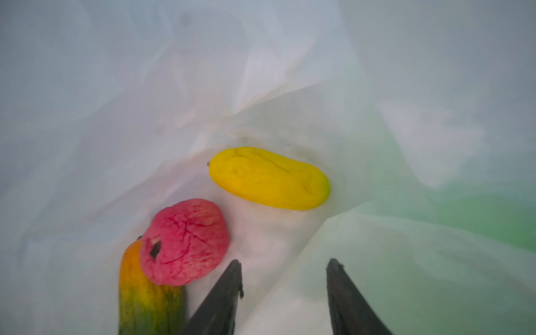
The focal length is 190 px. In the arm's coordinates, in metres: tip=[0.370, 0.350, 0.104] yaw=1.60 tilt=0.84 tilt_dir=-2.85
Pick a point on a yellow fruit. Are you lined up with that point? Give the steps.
Yellow fruit: at (267, 178)
Spot straight below the gripper: (307, 251)
Offset right in the picture ≈ -0.026 m
Offset up in the picture ≈ 0.058 m
Picture right, in the arm's axes = (cos(yaw), sin(yaw)) = (cos(1.60), sin(1.60)) = (-0.029, 1.000)
Picture up, in the arm's axes = (-sin(yaw), cos(yaw)) = (-1.000, -0.029)
Move = offset right × picture right + offset up × picture up = -0.026 × (-0.029, 1.000) + 0.058 × (-1.000, -0.029) = (-0.057, -0.028) m
New position = tip + move = (0.370, 0.350) + (-0.057, -0.028) = (0.313, 0.322) m
Length of the move = √((-0.057)² + (-0.028)²) = 0.064 m
Lined up (within 0.02 m)? 0.064 ≥ 0.02, so no
